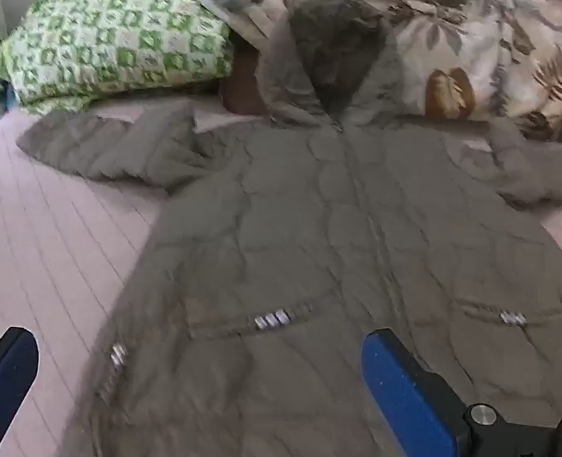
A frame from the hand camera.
Depth of the spot at pixel column 464, row 359 from the viewer?
=> From where the picture was taken, the spot at pixel column 464, row 359 is about 29.6 centimeters away.
What is the distance between the camera and the spot at pixel column 139, row 32?
=> The distance from the camera to the spot at pixel column 139, row 32 is 61.0 centimeters.
From where this photo was taken, how far away is the spot at pixel column 515, row 296?
=> In camera coordinates, the spot at pixel column 515, row 296 has a depth of 35.3 centimeters.
Range to the spot at pixel column 167, row 6?
=> Looking through the camera, the spot at pixel column 167, row 6 is about 61.1 centimeters away.
Need depth of the spot at pixel column 524, row 263 from the camera.
=> The distance from the camera to the spot at pixel column 524, row 263 comes out to 38.6 centimeters.
So how far away from us is the spot at pixel column 238, row 135 in this picture?
=> The spot at pixel column 238, row 135 lies at roughly 59.6 centimeters from the camera.
Estimate how far from the lens the spot at pixel column 372, row 159 is.
=> The distance between the lens and the spot at pixel column 372, row 159 is 56.4 centimeters.
